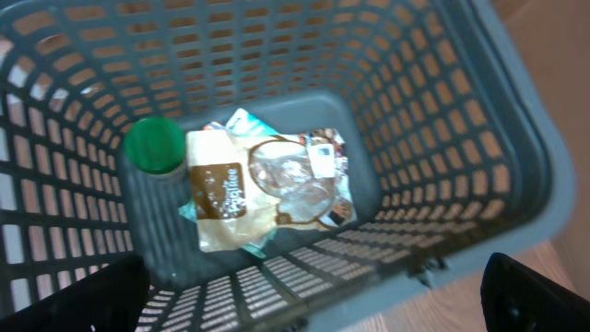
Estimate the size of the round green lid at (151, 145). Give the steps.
True span ≈ 6.6 cm
Endpoints: (123, 145), (184, 145)
Apparent span = 184 - 123 = 61 px
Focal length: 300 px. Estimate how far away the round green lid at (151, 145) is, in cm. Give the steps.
Depth = focal length * true span / apparent span = 300 * 6.6 / 61 = 32.5 cm
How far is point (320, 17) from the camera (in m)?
0.338
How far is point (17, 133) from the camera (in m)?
0.229
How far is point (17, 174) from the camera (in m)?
0.219
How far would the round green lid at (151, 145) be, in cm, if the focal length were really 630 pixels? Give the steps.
Depth = focal length * true span / apparent span = 630 * 6.6 / 61 = 68.2 cm
